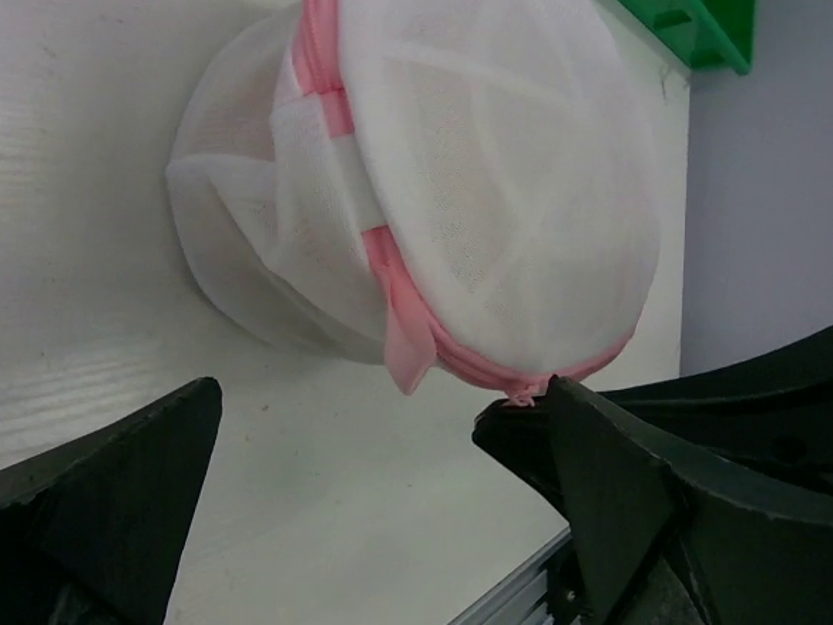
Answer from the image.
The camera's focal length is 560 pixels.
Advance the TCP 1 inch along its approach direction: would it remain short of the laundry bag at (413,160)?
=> yes
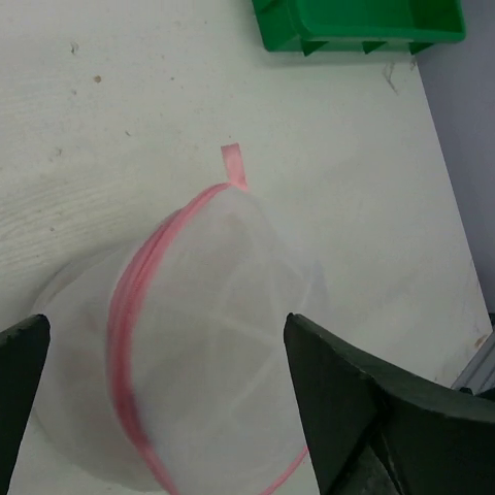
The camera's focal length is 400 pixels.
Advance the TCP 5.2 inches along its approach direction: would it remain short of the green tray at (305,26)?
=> yes
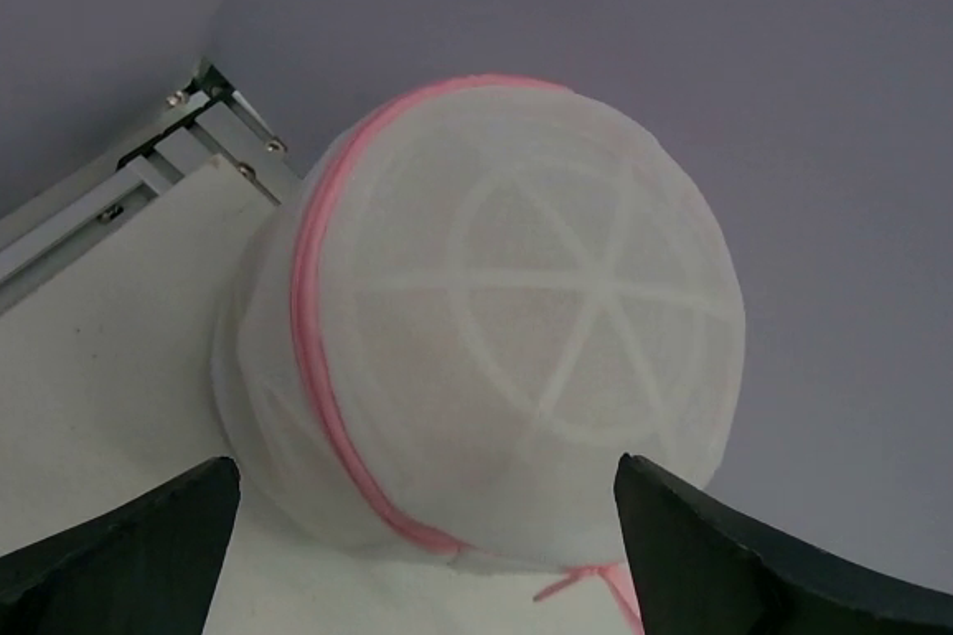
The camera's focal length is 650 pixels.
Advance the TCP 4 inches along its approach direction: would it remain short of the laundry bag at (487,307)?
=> no
